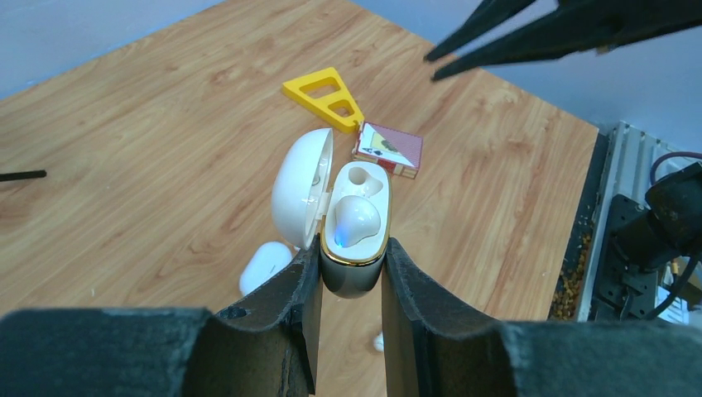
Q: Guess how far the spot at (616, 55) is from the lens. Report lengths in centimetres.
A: The camera is 61.1 centimetres from the spot at (616, 55).
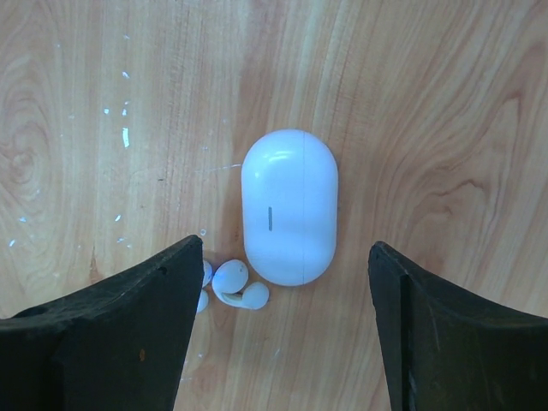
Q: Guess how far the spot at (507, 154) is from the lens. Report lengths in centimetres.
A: The camera is 15.6 centimetres from the spot at (507, 154).
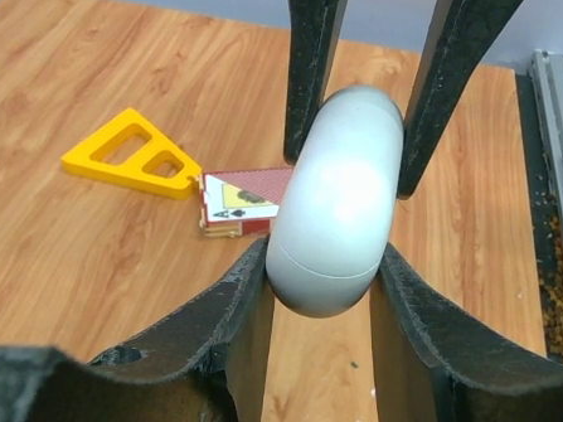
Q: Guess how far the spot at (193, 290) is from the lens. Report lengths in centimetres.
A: The camera is 47.0 centimetres from the spot at (193, 290).
